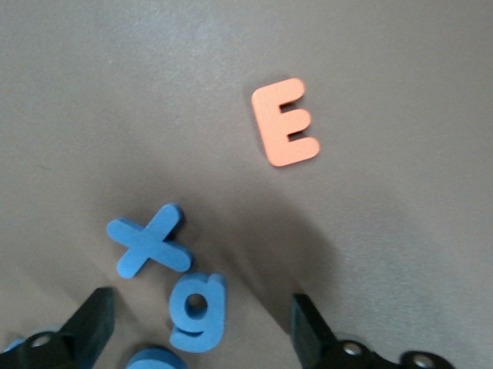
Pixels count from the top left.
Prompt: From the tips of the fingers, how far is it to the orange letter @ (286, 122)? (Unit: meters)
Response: 0.099

